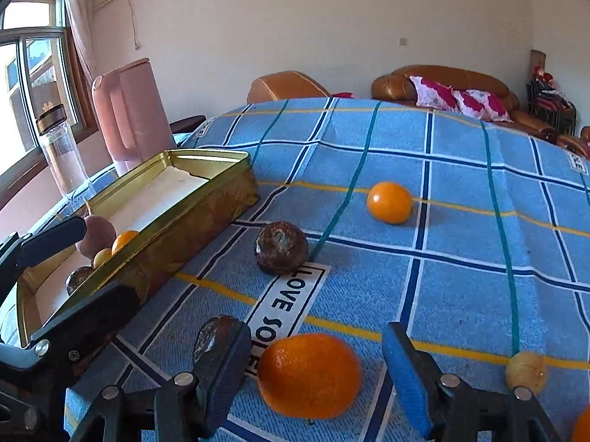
From the camera's viewpoint, would 'go left of the pink kettle' be a good hint for finding the orange at (310, 376)? -> No.
If the yellowish fruit at (527, 369) were slid sideways to the farther side edge of the photo, which edge would it reach, left or right? -> Left.
If the orange at (310, 376) and the pink kettle got mixed up and traded places, where would the pink kettle sit relative to the orange at (310, 376) afterward, right or left? -> Right.
In this photo, which way should my eyes move to go from the yellowish fruit at (527, 369) to the dark brown chestnut-like fruit at (281, 248), right or left? -> Left.
If a depth image from this camera shows near things brighter, would the orange at (310, 376) appear darker than the small yellow fruit at (103, 254)? -> No.
